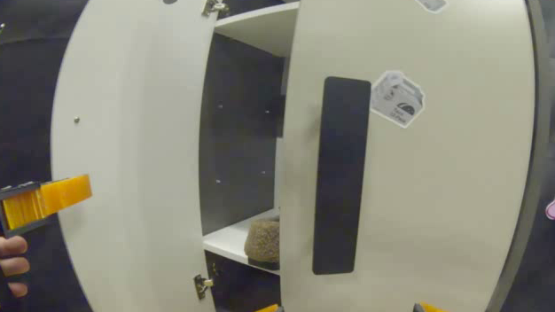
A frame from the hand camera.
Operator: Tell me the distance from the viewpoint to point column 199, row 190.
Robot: 521 mm
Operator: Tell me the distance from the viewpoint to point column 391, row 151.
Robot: 202 mm
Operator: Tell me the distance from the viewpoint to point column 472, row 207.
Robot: 204 mm
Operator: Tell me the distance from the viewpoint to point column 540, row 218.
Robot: 542 mm
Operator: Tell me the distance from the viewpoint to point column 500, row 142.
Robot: 199 mm
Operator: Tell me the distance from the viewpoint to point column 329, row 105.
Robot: 198 mm
